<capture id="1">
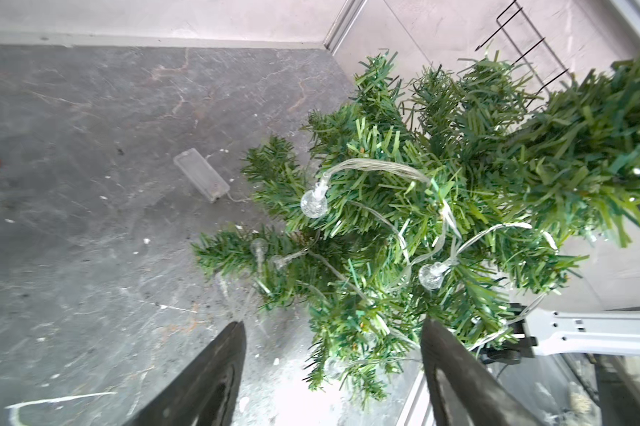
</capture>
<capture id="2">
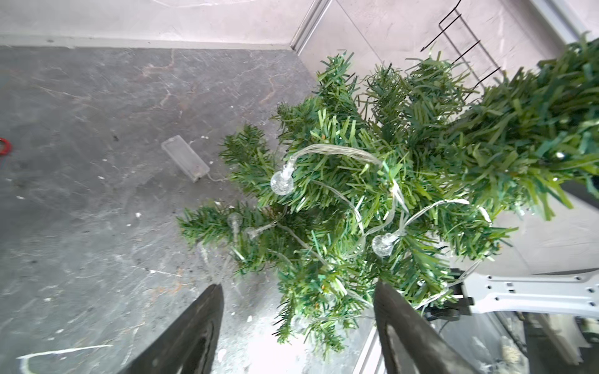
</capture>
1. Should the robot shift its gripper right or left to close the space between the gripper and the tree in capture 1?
right
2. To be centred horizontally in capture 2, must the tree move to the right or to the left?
left
